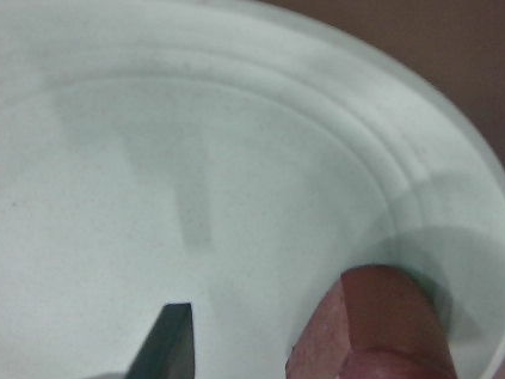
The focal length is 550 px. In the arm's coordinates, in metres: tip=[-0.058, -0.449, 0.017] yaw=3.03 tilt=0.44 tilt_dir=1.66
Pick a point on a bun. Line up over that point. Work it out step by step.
Bun: pixel (375, 336)
Spot straight below the gripper: (355, 315)
Gap right in the picture ≈ 0.002 m
Gap up in the picture ≈ 0.009 m (as if seen from straight overhead; perspective puts the point's pixel below the landing spot)
Picture right, in the arm's axes = (cos(yaw), sin(yaw)) = (cos(3.03), sin(3.03)) = (-0.994, 0.111)
Picture up, in the arm's axes = (-sin(yaw), cos(yaw)) = (-0.111, -0.994)
Move = gap right × picture right + gap up × picture up = 0.002 × (-0.994, 0.111) + 0.009 × (-0.111, -0.994) = (-0.003, -0.009) m
New position = tip + move = (-0.058, -0.449) + (-0.003, -0.009) = (-0.061, -0.458) m
Length of the move = √((-0.003)² + (-0.009)²) = 0.009 m
Lined up already (within 0.02 m)? 0.009 < 0.02, so yes
